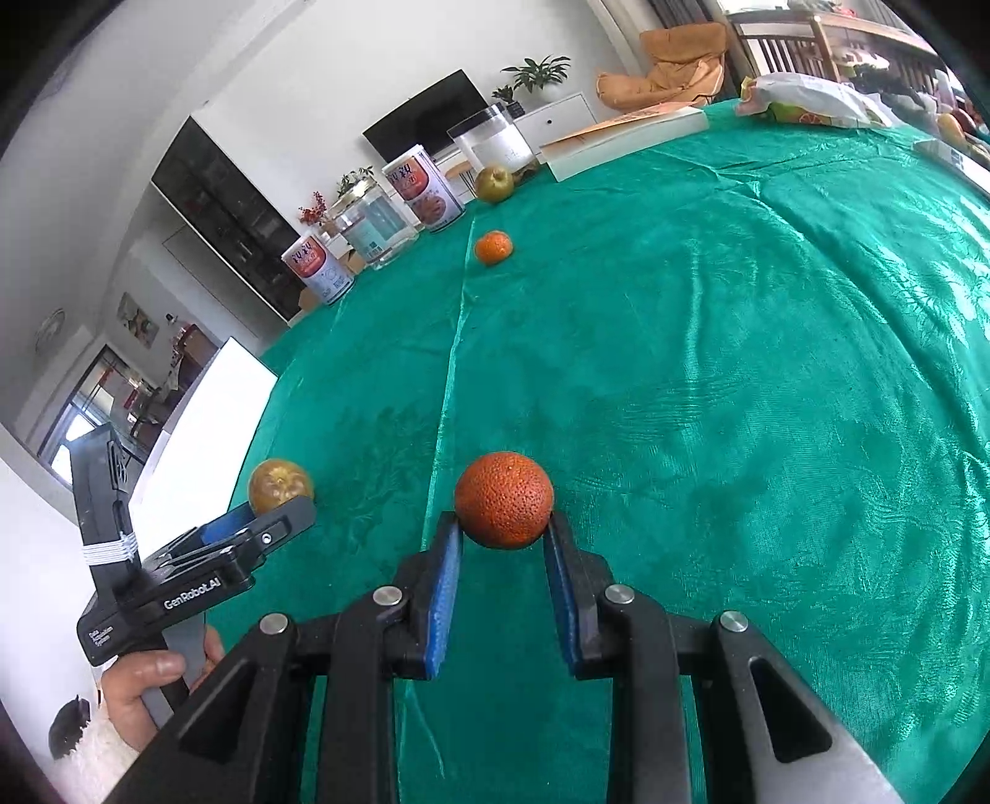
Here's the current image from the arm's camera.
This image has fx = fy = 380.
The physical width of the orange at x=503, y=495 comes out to 0.030 m.
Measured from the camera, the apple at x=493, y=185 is 0.392 m away.
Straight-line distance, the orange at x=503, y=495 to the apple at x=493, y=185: 0.418 m.
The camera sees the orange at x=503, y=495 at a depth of 0.108 m.
